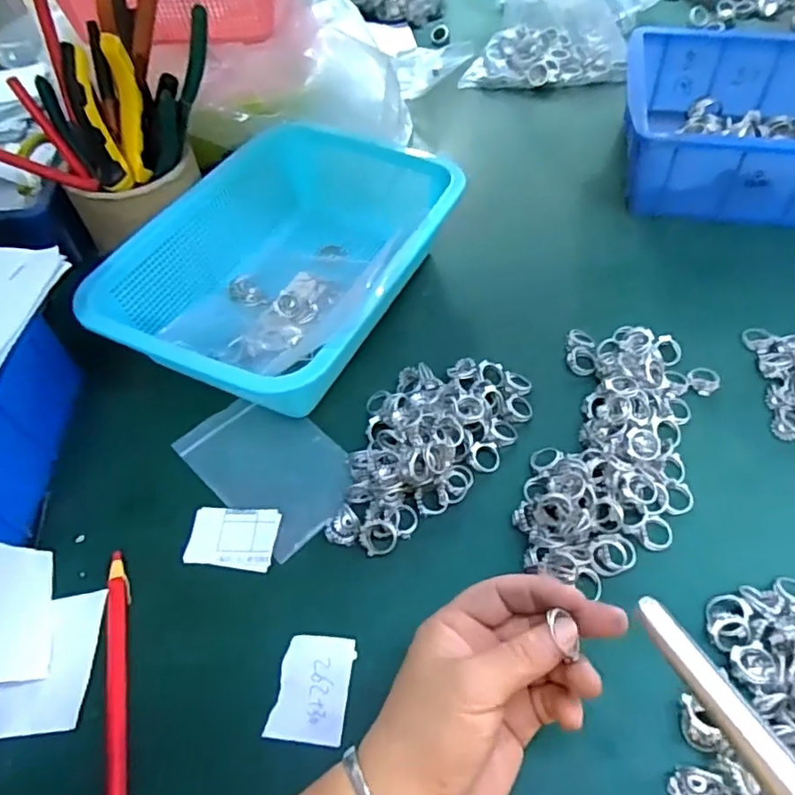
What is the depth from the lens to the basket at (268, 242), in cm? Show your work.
Opposite edges: (72, 306), (465, 180)
Physical span parallel to the image plane ≈ 32.6 cm
Span in the image = √((465 - 72)² + (306 - 180)²) = 413 px
Focal length ≈ 610 px
Distance from the camera = focal length × physical span / span in the image = 610 × 32.6 / 413 = 48.2 cm
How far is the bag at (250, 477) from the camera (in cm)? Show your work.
Opposite edges: (220, 410), (325, 526)
Physical span parallel to the image plane ≈ 10.7 cm
Span in the image = √((325 - 220)² + (526 - 410)²) = 156 px
Distance from the camera = focal length × physical span / span in the image = 610 × 10.7 / 156 = 41.8 cm
